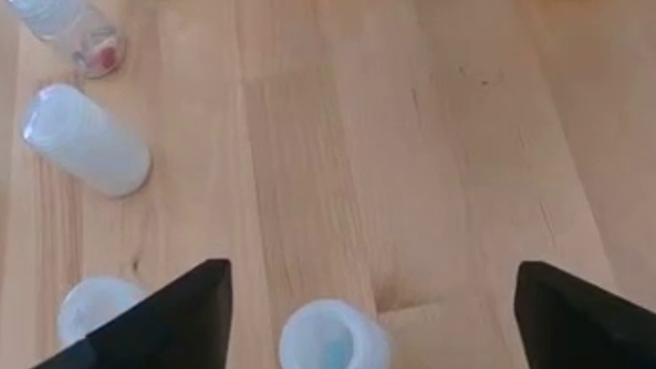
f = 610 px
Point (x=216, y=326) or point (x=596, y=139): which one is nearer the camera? point (x=216, y=326)
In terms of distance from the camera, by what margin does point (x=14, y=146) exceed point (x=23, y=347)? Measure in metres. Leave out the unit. 0.049
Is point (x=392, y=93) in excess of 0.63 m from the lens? no
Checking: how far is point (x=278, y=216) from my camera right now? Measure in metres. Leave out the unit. 0.287
